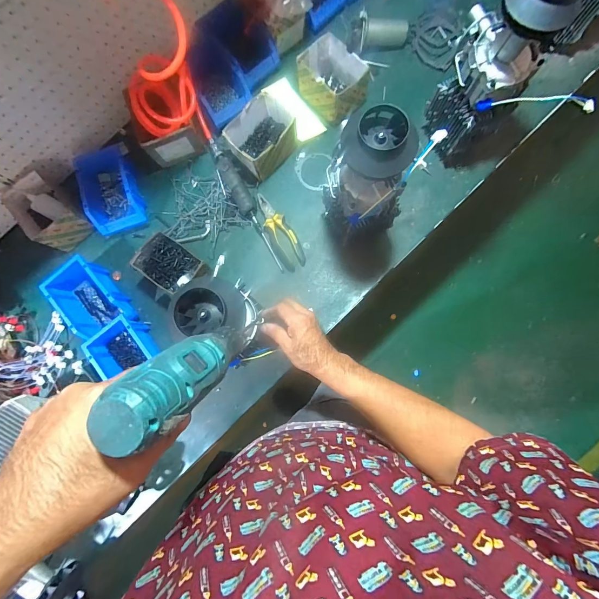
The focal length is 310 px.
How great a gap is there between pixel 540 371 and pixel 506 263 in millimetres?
499

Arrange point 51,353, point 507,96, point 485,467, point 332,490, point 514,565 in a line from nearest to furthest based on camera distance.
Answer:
point 514,565
point 332,490
point 485,467
point 507,96
point 51,353

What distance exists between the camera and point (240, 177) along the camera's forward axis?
73.9cm

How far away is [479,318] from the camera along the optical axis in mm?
1405

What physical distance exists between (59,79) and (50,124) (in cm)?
10.4

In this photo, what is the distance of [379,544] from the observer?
0.20 meters

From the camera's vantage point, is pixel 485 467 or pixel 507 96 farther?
pixel 507 96

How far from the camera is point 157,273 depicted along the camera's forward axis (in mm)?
708

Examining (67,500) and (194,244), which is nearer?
(67,500)

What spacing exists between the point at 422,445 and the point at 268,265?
20.07 inches

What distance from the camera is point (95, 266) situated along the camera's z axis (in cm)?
72.9

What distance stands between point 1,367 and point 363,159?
89.0 cm

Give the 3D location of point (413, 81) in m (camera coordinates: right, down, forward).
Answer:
(0.293, -0.558, 0.793)

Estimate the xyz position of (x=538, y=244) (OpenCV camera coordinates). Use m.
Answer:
(1.067, -0.248, 1.386)

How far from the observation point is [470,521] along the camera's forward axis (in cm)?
20.0

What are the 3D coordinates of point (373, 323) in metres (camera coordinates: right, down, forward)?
(0.338, 0.110, 1.419)

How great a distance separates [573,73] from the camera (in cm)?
76.3

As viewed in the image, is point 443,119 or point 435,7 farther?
point 435,7

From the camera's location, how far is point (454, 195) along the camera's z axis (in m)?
0.74

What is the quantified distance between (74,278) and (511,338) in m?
1.65

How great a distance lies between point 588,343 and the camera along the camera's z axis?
1364mm

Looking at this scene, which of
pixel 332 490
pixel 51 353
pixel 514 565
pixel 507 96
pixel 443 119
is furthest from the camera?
pixel 51 353

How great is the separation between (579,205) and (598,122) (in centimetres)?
33.1
